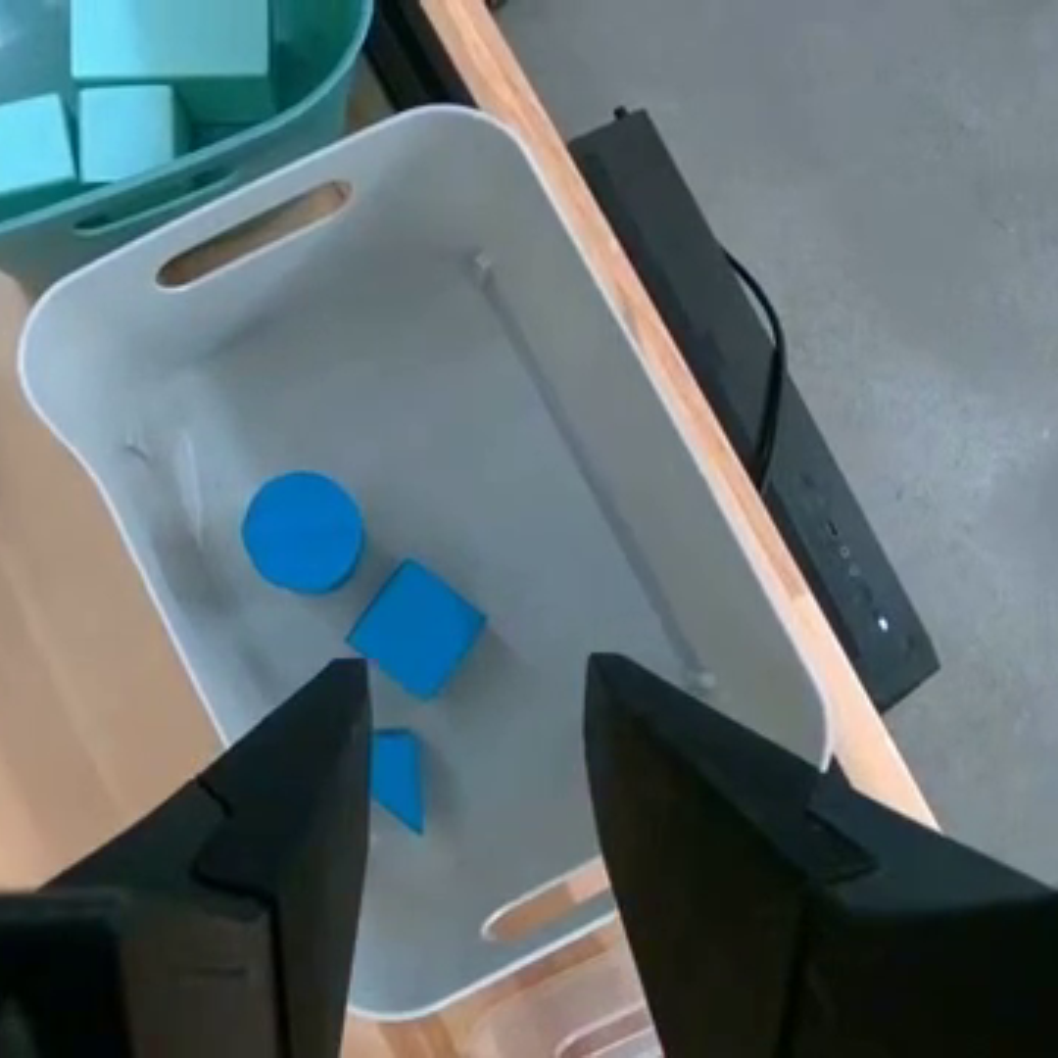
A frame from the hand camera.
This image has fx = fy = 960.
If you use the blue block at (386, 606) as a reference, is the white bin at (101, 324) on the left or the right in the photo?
left
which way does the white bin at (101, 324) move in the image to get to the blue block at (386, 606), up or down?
down
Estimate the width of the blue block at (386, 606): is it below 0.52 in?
no
